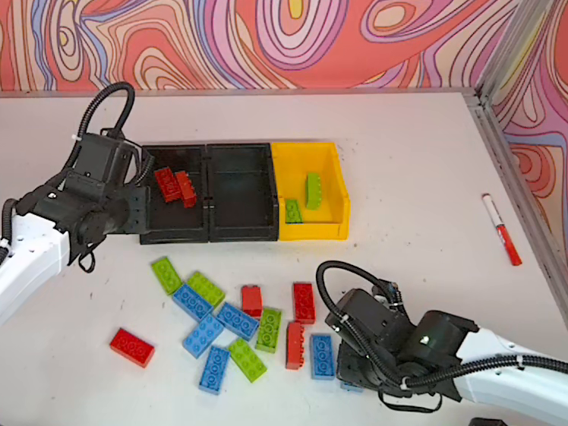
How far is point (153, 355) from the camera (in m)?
0.865
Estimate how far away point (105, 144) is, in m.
0.653
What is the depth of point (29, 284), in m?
0.536
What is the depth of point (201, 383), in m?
0.828
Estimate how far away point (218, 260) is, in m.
0.969
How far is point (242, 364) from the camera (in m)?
0.856
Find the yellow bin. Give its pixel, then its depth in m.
(292, 170), 1.112 m
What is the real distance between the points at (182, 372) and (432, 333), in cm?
40.2
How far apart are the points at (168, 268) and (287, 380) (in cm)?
26.1
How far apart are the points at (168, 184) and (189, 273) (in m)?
0.185
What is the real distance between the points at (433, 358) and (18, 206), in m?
0.463
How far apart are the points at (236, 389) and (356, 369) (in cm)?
19.1
